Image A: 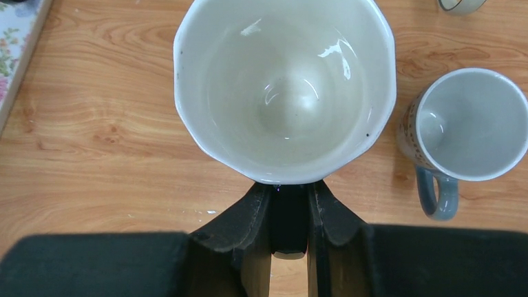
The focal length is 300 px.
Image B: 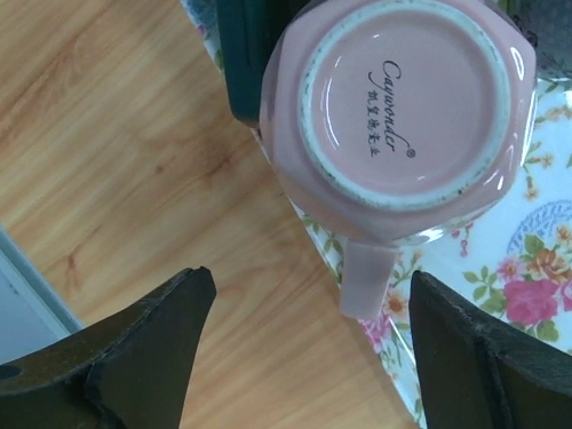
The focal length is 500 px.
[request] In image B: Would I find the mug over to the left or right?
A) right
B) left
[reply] A
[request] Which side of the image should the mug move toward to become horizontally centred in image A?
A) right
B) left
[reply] B
